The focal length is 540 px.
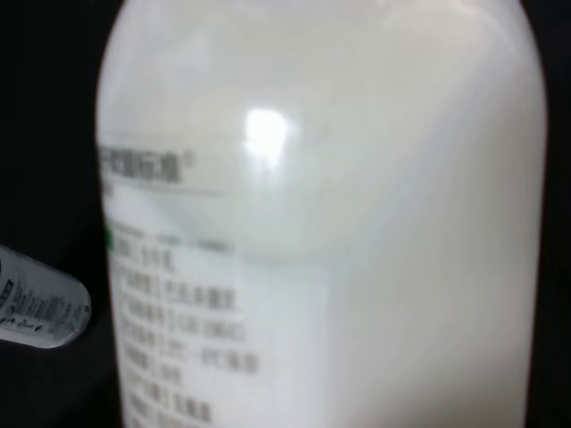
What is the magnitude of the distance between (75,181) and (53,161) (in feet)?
0.090

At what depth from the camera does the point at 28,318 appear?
305 mm

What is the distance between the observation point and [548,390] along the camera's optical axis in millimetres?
321

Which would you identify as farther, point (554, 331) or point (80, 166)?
point (80, 166)

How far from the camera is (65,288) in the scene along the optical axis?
1.103 ft

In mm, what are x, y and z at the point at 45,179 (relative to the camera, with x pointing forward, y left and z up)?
(424, 185, 24)

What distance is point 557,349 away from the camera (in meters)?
0.328

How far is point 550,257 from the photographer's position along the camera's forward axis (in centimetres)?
34.6

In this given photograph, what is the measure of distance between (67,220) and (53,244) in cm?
2.0

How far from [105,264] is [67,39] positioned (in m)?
0.208

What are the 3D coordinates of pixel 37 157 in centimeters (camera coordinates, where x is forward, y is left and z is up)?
(43.2, 19.5, 4.2)

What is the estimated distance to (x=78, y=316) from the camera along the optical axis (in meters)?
0.351

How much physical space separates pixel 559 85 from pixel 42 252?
39.1 cm

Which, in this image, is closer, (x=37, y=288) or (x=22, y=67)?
(x=37, y=288)

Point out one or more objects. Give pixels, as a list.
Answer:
- bottle (338,223)

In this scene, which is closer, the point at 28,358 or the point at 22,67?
the point at 28,358

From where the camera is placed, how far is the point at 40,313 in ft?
1.023

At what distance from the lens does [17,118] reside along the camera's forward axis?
0.448m
